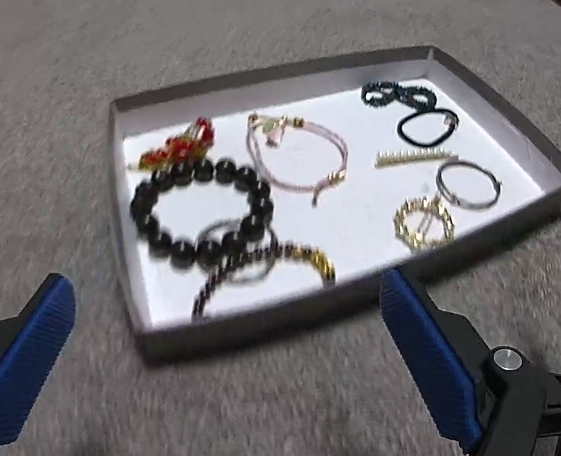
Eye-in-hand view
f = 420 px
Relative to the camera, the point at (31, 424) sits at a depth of 152 mm.
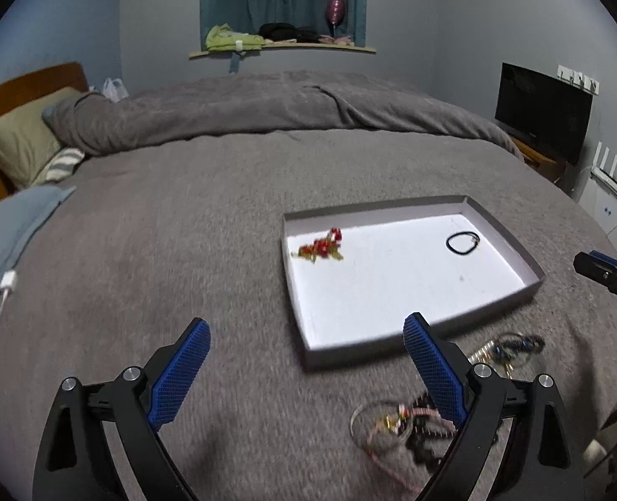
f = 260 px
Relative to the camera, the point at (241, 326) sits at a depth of 230 mm.
